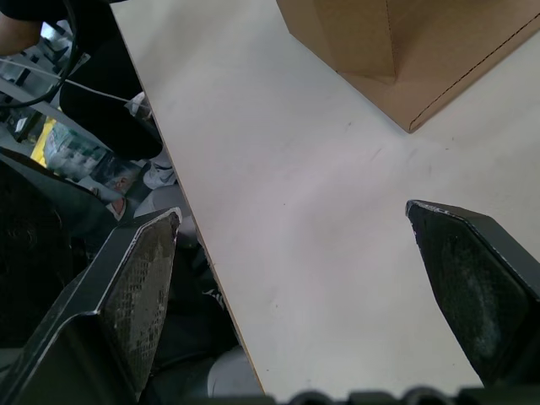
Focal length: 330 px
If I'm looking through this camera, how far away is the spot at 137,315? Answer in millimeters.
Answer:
Around 69mm.
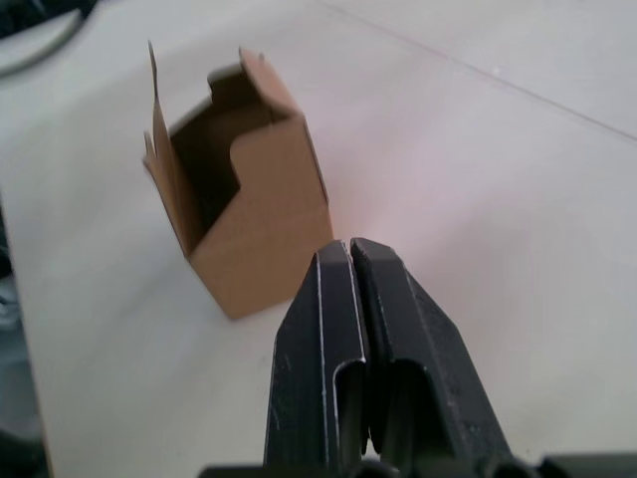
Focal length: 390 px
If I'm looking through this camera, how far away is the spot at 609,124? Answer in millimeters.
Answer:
Around 254mm.
